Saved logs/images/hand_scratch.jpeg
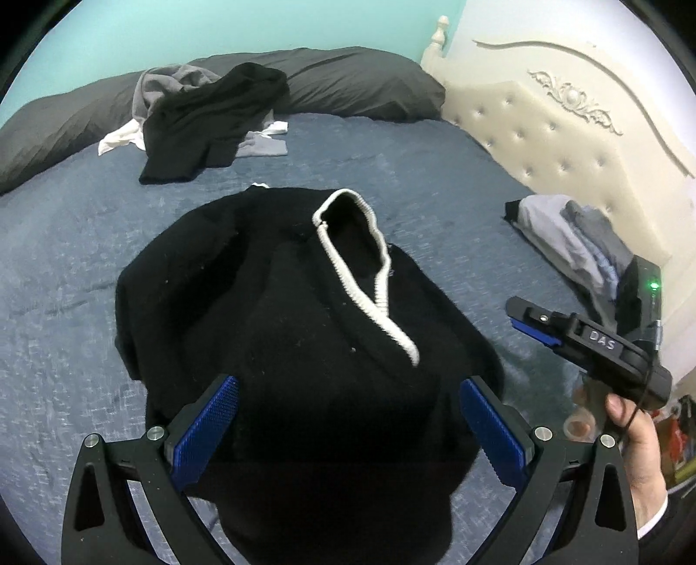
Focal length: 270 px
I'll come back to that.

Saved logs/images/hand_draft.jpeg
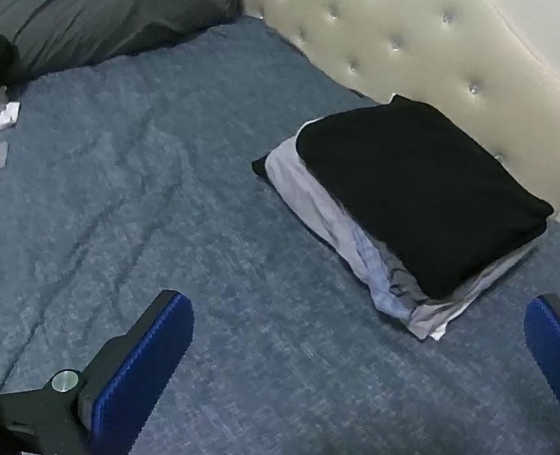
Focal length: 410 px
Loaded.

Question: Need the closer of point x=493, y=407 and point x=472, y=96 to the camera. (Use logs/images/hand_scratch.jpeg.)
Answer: point x=493, y=407

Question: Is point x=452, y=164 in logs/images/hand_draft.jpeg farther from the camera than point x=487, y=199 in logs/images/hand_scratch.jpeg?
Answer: no

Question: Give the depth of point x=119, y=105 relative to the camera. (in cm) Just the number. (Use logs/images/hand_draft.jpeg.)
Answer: 77.3

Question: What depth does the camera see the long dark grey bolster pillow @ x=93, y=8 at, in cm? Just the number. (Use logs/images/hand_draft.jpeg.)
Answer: 79.8

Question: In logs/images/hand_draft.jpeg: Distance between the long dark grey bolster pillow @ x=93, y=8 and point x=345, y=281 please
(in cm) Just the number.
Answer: 82.8

